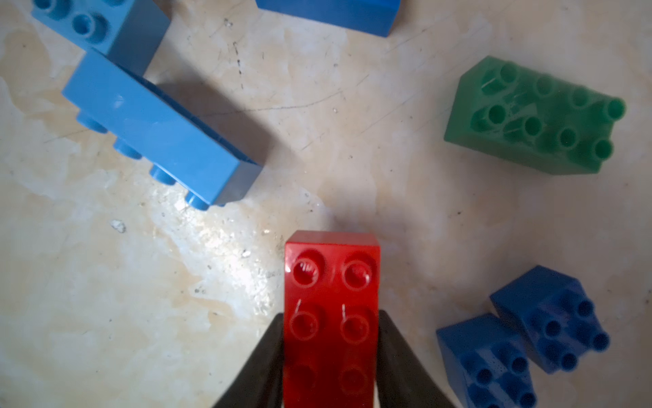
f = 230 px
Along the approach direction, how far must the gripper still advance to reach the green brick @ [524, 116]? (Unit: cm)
4.1 centimeters
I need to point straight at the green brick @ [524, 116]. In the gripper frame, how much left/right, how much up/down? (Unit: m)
0.084 meters right, 0.074 meters up
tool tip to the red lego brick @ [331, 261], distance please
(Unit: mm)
37 millimeters
